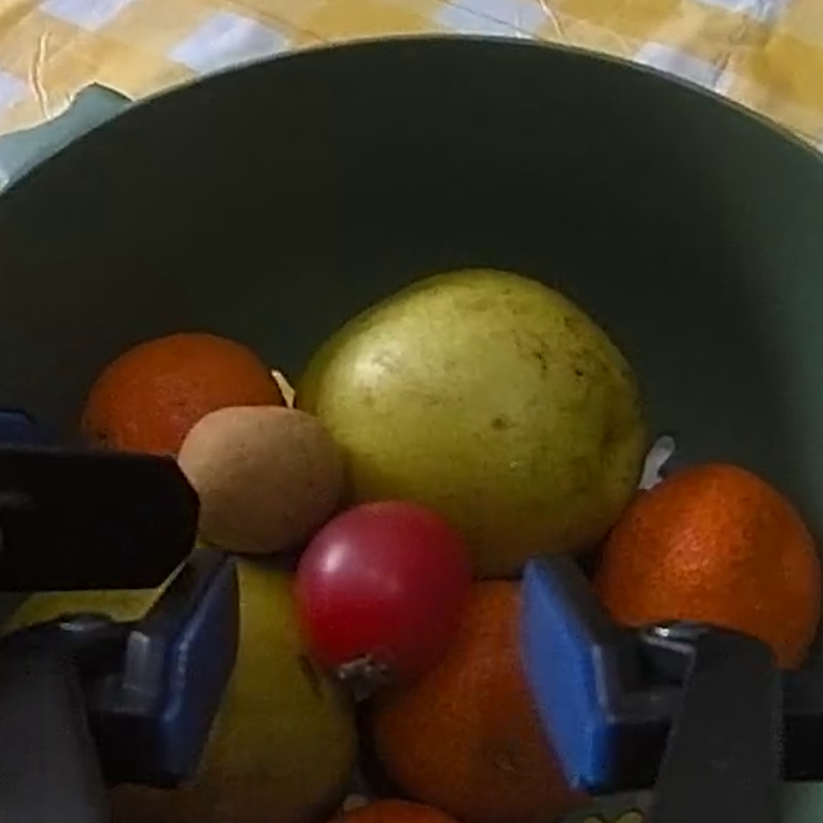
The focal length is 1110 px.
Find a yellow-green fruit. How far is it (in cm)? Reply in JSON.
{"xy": [469, 396], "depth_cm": 19.1}
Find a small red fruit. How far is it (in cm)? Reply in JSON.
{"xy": [387, 569], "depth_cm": 17.1}
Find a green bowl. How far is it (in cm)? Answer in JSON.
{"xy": [795, 337], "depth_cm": 20.4}
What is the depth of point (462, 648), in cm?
17.9
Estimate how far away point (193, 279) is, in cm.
23.0
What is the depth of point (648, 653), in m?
0.100
